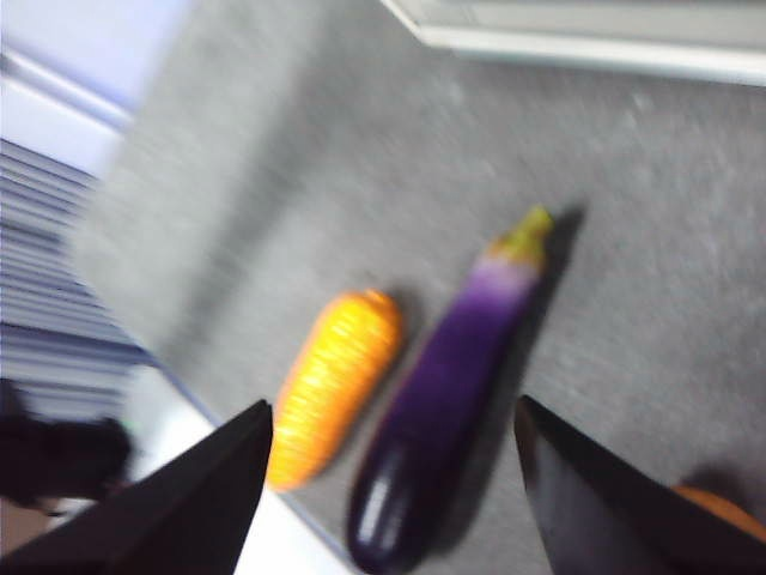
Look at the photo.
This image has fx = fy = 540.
If a vertical line swept across the image from right to left, which would it hit last: the eggplant or the corn? The corn.
To pass between the eggplant and the corn without going around either, which side of the corn should the fingers skim past, right or left? Right.
